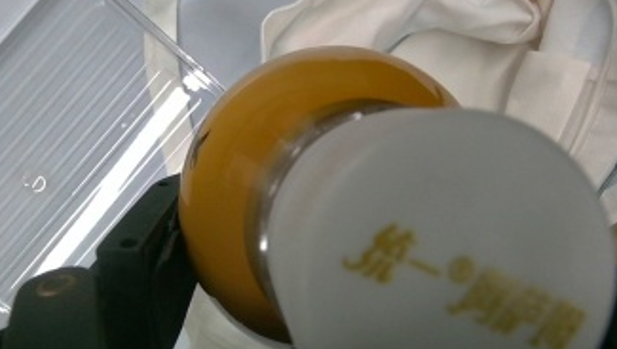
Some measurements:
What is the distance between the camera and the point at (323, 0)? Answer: Approx. 9.0 inches.
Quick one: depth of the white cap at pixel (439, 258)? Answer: Approx. 2.0 inches.
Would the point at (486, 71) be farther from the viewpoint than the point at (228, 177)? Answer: Yes.
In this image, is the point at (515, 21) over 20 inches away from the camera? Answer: No.
